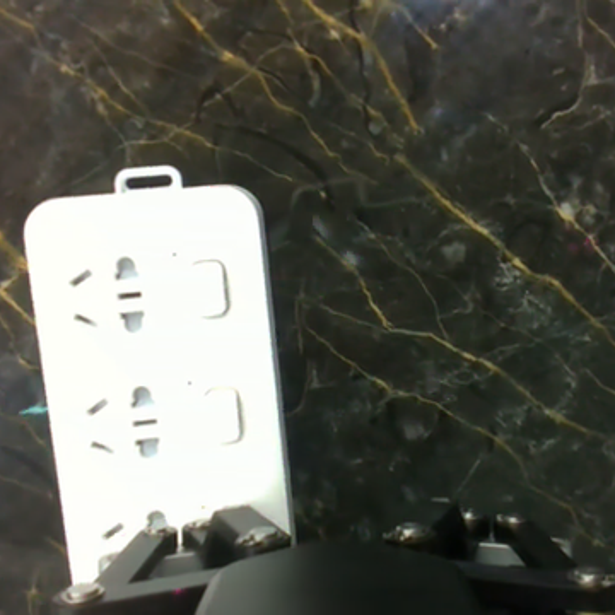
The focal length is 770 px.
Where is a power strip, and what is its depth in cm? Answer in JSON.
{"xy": [147, 255], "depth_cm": 24.5}
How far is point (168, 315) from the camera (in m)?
0.247
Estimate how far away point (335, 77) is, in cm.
27.0
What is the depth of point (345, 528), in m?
0.290
